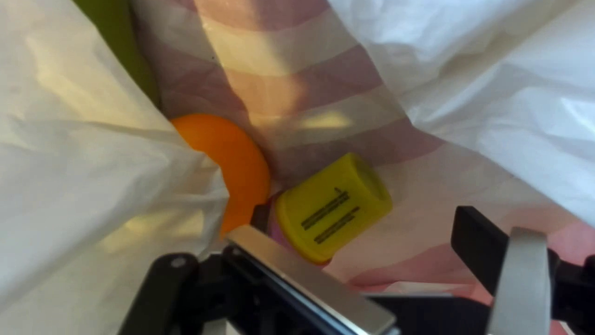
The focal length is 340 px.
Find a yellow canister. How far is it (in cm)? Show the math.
Position in the image: (327, 210)
Edge pixels: (287, 240), (374, 171)
Apparent size = √((374 - 287)² + (240 - 171)²) = 111 px
Actual size ≈ 6.1 cm
Distance = focal length × actual size / apparent size = 340 × 6.1 / 111 = 18.7 cm
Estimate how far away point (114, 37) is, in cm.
17.0
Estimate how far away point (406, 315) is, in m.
0.09
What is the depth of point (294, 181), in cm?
21.8
